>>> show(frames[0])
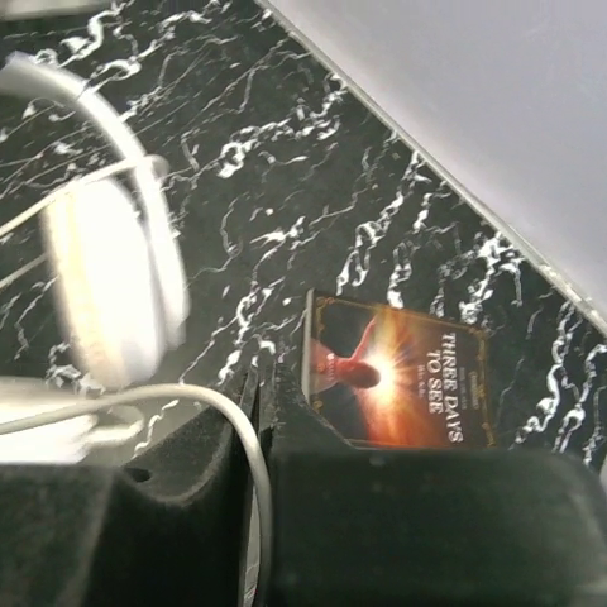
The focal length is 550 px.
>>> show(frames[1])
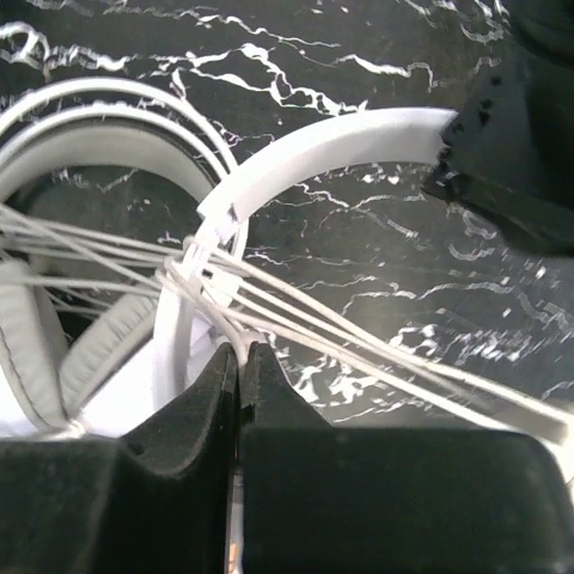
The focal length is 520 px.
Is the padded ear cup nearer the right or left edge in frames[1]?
left
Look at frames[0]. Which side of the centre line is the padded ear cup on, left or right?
left
